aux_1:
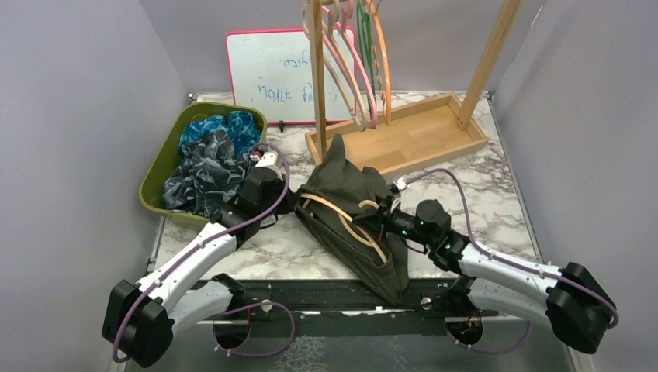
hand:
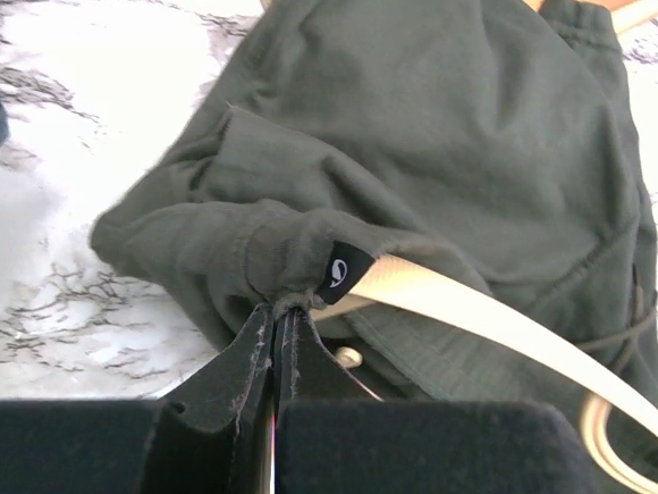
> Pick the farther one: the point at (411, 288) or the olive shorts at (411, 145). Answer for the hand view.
the olive shorts at (411, 145)
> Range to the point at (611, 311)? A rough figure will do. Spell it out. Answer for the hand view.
eleven inches
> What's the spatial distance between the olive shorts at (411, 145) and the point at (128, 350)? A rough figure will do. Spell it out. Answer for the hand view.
seven inches
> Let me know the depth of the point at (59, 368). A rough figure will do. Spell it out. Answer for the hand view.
nine inches
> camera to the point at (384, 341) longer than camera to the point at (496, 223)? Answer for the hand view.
no
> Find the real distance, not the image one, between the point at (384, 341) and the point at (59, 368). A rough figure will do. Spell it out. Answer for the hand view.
six inches
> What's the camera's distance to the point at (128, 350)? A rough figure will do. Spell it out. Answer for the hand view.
nine inches
